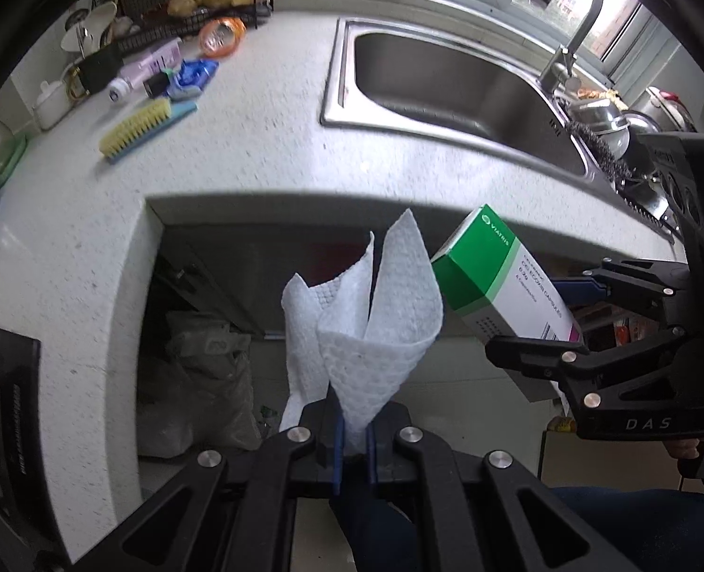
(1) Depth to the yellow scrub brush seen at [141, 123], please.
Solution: 0.197 metres
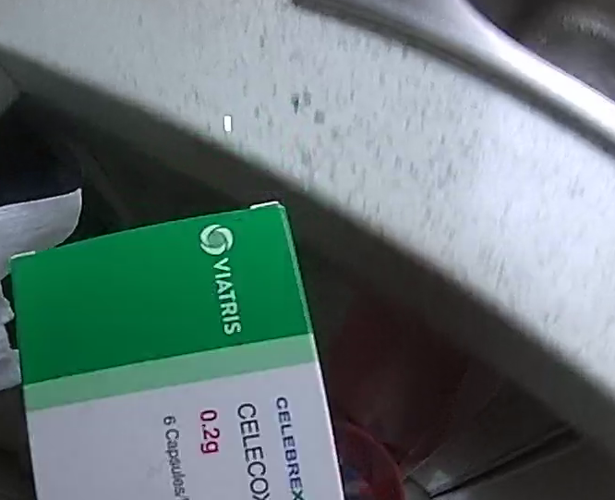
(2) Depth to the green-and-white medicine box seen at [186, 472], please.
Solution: 0.090 metres
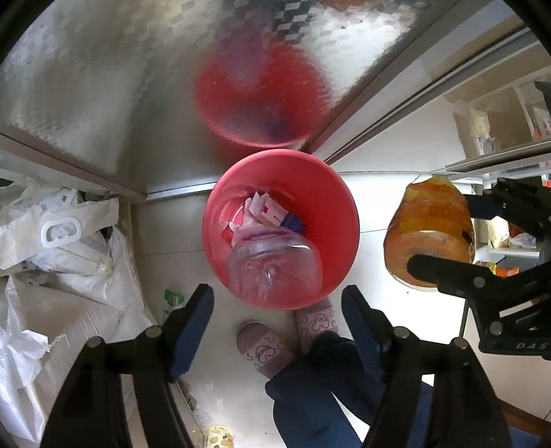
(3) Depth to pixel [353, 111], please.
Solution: 0.199 metres
